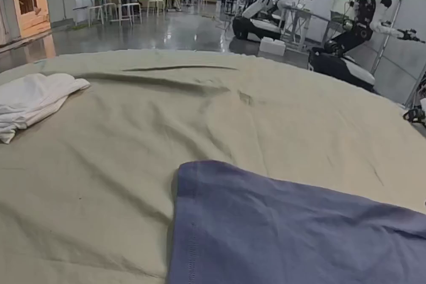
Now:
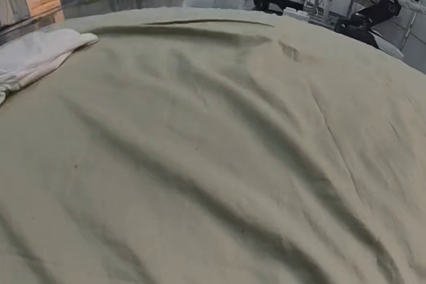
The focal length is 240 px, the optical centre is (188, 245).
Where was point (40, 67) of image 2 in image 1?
[43, 109]
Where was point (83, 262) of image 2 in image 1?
[89, 262]
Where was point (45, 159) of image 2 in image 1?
[56, 192]
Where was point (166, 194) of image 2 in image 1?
[142, 218]
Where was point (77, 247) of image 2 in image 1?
[84, 253]
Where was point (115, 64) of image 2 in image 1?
[104, 113]
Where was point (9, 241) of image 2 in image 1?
[32, 249]
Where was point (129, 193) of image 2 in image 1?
[118, 218]
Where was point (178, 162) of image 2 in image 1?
[151, 197]
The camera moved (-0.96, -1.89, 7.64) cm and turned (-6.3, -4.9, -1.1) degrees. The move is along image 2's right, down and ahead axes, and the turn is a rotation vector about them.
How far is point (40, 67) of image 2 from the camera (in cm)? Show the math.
In image 1: (43, 109)
Lens distortion: too large to triangulate
Estimated depth ≈ 23.6 cm
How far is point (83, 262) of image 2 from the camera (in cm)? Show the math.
In image 1: (89, 262)
Lens distortion: too large to triangulate
Estimated depth ≈ 13.0 cm
